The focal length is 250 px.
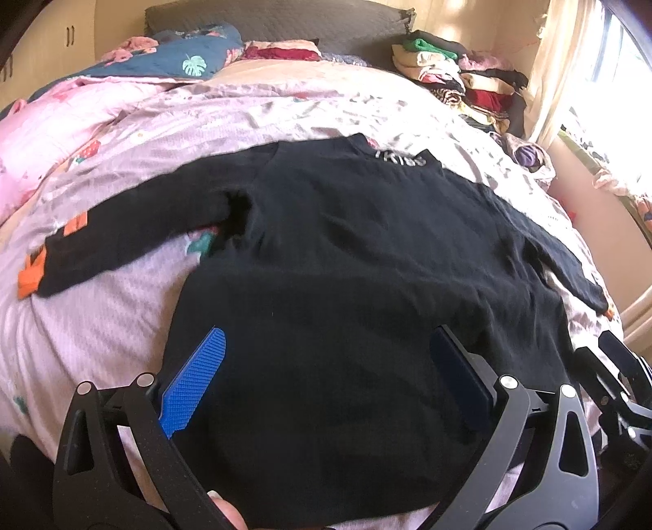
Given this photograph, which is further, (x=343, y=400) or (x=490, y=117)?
(x=490, y=117)

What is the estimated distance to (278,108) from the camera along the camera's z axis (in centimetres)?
45.4

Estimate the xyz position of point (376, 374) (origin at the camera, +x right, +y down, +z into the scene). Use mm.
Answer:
(35, 78, 157)

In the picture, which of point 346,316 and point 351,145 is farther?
point 351,145

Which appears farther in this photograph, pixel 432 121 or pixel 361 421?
pixel 432 121

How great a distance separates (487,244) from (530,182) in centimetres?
44.6

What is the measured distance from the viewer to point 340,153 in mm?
330

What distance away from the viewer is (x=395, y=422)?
139 millimetres

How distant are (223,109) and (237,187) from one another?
1.099ft

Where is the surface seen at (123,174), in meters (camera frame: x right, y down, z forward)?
(-0.288, -0.121, 0.257)

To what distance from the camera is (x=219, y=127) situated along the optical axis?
364mm

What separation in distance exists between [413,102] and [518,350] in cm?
94.6

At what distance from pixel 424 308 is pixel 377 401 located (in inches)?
3.18

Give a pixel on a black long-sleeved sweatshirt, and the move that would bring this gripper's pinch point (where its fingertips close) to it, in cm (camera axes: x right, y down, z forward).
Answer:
(346, 265), offset (1.9, -3.0, 8.4)

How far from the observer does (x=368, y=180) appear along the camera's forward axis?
303 millimetres

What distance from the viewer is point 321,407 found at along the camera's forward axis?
0.456 ft

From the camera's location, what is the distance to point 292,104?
0.486 m

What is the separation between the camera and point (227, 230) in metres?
0.224
